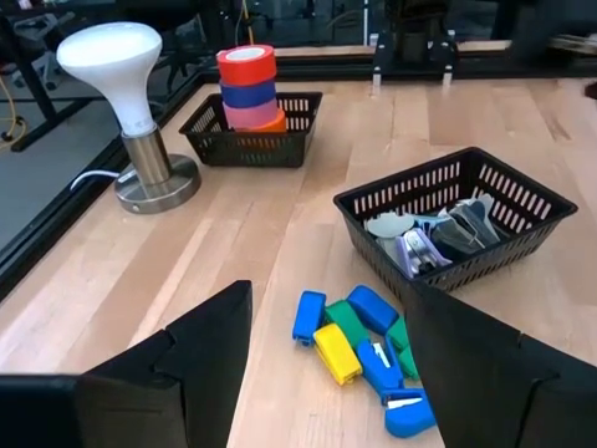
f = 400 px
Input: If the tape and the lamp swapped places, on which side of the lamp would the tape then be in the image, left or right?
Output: Left
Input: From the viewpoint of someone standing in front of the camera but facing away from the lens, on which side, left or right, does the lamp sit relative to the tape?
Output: Left
